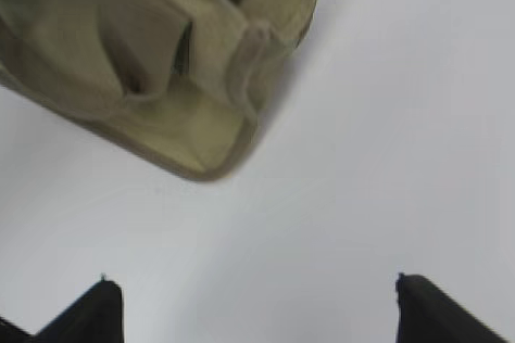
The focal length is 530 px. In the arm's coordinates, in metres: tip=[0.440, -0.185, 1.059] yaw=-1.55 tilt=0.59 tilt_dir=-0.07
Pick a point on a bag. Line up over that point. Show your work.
Bag: pixel (163, 61)
Where the gripper would land: (233, 304)
Offset right in the image ≈ -0.041 m
Offset up in the image ≈ 0.131 m
Image right, in the arm's axes = (cos(yaw), sin(yaw)) = (cos(-1.55), sin(-1.55)) = (0.021, -1.000)
Image up, in the arm's axes = (-sin(yaw), cos(yaw)) = (1.000, 0.021)
Move = offset right × image right + offset up × image up = -0.041 × (0.021, -1.000) + 0.131 × (1.000, 0.021) = (0.130, 0.044) m
New position = tip + move = (0.440, -0.185) + (0.130, 0.044) = (0.570, -0.141) m
Distance to move = √(0.130² + 0.044²) = 0.137 m
Lined up already (within 0.02 m)? 0.137 ≥ 0.02, so no
